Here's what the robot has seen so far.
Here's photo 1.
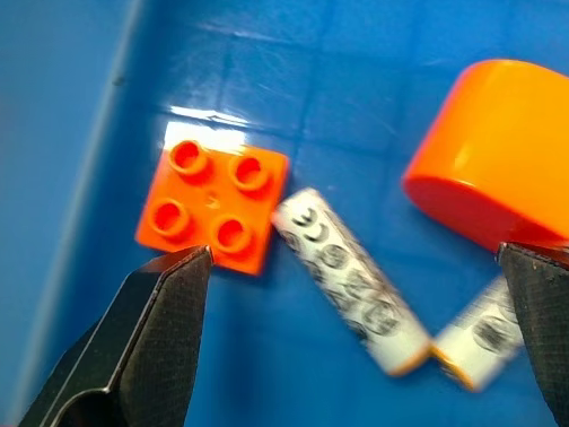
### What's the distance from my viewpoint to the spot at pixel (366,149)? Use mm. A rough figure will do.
125 mm

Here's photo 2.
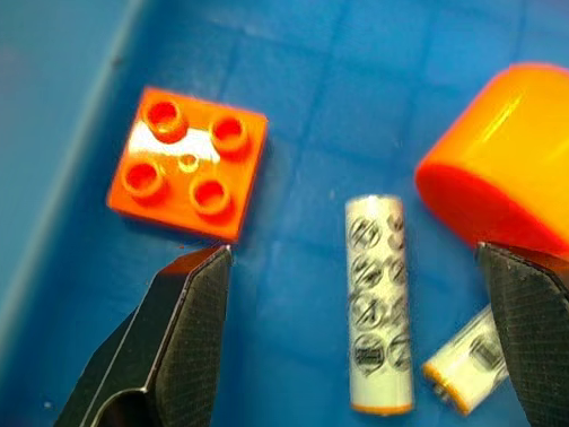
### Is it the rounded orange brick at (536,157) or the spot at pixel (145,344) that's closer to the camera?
the spot at pixel (145,344)

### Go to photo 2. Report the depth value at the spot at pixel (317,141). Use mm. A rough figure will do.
119 mm

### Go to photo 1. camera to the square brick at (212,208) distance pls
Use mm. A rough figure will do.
114 mm

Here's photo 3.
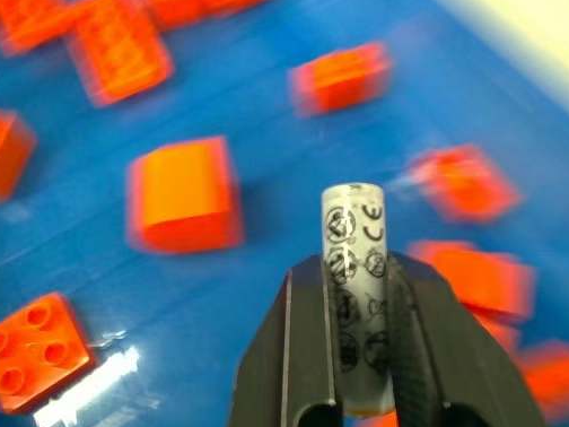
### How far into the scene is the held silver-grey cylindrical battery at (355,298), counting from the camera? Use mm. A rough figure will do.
88 mm

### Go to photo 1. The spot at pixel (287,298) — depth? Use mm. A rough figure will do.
116 mm

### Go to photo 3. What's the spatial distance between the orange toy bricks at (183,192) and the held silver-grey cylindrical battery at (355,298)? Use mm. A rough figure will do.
94 mm

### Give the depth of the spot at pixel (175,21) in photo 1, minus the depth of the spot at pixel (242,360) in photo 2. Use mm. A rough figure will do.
31 mm

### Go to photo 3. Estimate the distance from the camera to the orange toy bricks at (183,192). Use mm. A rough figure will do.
163 mm

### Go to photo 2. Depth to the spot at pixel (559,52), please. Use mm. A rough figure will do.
131 mm

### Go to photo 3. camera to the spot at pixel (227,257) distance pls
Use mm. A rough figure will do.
177 mm

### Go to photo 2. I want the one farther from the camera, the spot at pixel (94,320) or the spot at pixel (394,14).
the spot at pixel (394,14)

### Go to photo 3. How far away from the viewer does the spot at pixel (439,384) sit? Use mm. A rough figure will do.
59 mm

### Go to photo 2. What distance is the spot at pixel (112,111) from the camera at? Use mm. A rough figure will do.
113 mm

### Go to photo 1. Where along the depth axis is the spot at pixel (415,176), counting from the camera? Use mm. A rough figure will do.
102 mm

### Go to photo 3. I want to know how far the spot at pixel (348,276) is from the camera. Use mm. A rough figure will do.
89 mm

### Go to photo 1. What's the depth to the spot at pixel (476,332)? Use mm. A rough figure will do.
105 mm

